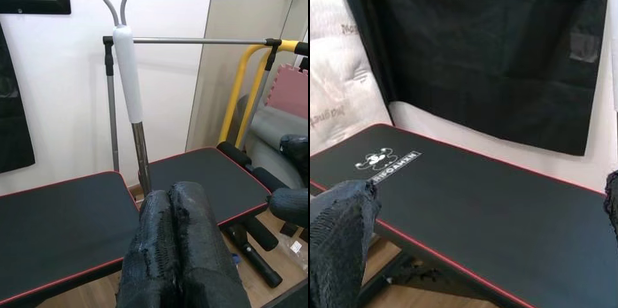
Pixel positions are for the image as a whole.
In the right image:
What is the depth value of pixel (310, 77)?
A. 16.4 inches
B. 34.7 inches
B. 34.7 inches

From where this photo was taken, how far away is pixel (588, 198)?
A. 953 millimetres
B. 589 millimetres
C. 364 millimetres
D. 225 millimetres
B. 589 millimetres

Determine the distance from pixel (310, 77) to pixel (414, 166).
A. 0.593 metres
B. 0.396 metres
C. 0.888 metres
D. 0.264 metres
B. 0.396 metres

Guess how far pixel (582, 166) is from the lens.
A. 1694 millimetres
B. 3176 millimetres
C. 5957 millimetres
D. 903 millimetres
D. 903 millimetres

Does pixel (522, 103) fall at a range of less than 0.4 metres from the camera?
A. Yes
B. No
B. No

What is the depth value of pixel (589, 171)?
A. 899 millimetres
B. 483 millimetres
A. 899 millimetres

